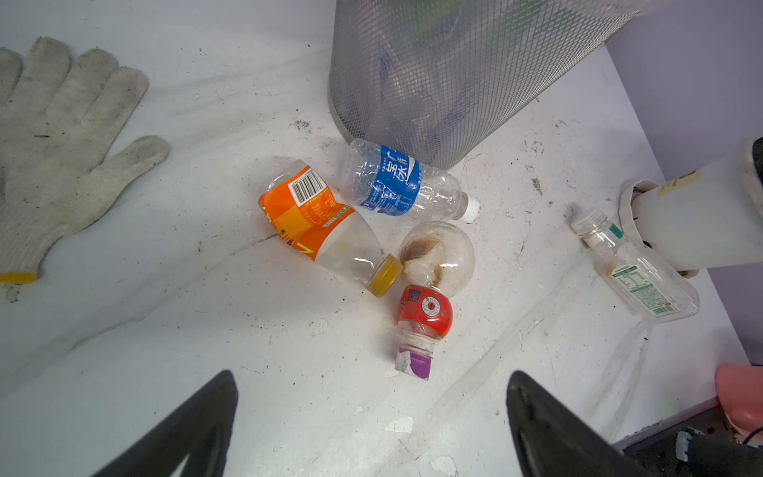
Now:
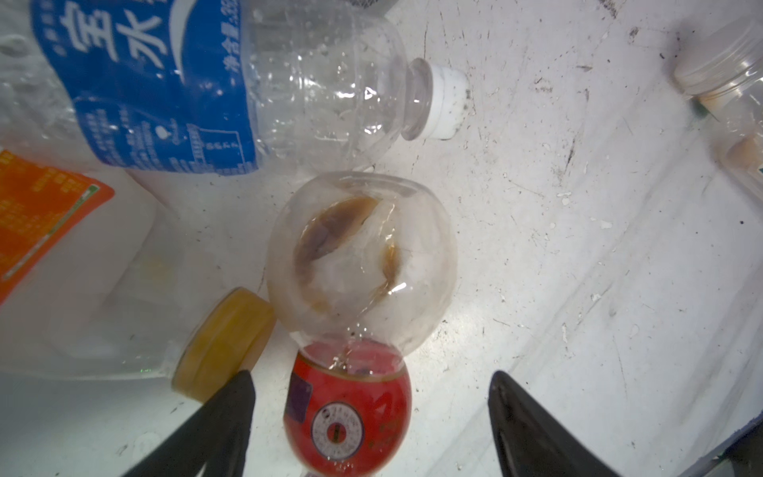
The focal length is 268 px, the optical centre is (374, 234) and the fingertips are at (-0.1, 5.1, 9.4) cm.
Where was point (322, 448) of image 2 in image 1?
[425, 311]
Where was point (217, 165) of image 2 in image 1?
[398, 208]
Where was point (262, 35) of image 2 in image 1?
[425, 176]
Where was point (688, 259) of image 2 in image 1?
[586, 317]
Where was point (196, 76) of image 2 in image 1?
[410, 182]
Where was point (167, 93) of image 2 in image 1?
[400, 185]
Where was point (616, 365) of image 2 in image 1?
[549, 364]
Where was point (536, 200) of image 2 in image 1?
[506, 264]
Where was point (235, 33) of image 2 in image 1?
[421, 174]
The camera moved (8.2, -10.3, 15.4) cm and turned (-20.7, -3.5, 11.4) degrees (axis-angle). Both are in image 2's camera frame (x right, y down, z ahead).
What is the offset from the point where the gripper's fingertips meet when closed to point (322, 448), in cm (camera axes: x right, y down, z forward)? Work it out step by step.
In image 1: (425, 311)
Lens distortion: small
Without the rotation = (425, 311) rotated by (20.7, 3.5, -11.4) degrees = (445, 200)
Disparity in y = 200 − 448 = -248 px
Pixels from centre = 200 − 234 = -34 px
Depth = (focal length × move down − pixels from centre × move ahead) / disparity = (268 × (-10.3) − (-34) × 15.4) / (-248) = (-2760.4 − (-523.6)) / (-248) = -2236.8 / (-248) = 9.0 cm
Right of the camera ≈ -1.8 cm
Down from the camera ≈ 6.8 cm
Offset = (right, down, depth) − fingertips = (-1.8, 6.8, 9.0) − (-0.1, 5.1, 9.4) = (-1.7, 1.7, -0.4) cm
Between the fingers? maybe
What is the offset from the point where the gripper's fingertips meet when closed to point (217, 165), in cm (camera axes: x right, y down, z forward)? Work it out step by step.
In image 1: (398, 208)
Lens distortion: small
Without the rotation = (398, 208) rotated by (20.7, 3.5, -11.4) degrees = (402, 95)
Disparity in x = 402 − 217 = 185 px
Pixels from centre = 402 − 374 = 28 px
Depth = (focal length × move right − pixels from centre × move ahead) / disparity = (268 × 8.2 − 28 × 15.4) / 185 = (2197.6 − 431.2) / 185 = 1766.4 / 185 = 9.5 cm
Right of the camera ≈ -5.6 cm
Down from the camera ≈ -2.3 cm
Offset = (right, down, depth) − fingertips = (-5.6, -2.3, 9.5) − (-0.1, 5.1, 9.4) = (-5.5, -7.4, 0.1) cm
Between the fingers? no
